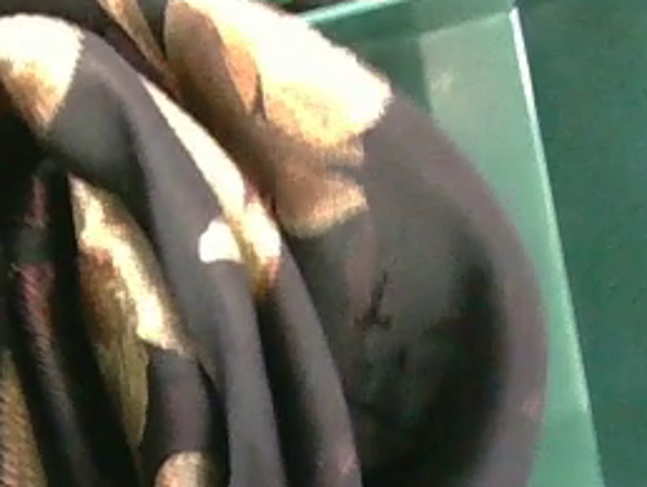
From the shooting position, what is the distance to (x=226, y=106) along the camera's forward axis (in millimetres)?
74

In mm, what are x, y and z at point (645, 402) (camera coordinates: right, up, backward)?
(57, -29, -185)

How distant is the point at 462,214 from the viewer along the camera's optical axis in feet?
0.242

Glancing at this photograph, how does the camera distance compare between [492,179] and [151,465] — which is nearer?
[151,465]

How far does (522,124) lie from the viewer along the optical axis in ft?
0.664

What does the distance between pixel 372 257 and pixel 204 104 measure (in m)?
0.017

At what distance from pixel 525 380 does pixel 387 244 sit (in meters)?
0.014

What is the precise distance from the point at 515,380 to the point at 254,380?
0.067 feet

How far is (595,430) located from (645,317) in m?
0.042

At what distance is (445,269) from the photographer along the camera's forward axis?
76 millimetres

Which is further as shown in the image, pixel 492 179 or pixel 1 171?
pixel 492 179

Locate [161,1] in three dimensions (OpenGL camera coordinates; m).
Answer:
(-0.012, 0.017, -0.073)

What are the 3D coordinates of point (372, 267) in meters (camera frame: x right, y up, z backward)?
(0.003, -0.002, -0.076)

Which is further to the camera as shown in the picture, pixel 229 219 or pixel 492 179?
pixel 492 179

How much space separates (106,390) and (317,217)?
0.020m

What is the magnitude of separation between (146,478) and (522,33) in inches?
5.91

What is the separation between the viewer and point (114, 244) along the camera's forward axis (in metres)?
0.070

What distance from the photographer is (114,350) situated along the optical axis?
0.071 m

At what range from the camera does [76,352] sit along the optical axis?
72 mm

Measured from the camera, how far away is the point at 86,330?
0.237ft

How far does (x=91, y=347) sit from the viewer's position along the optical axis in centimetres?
7.2
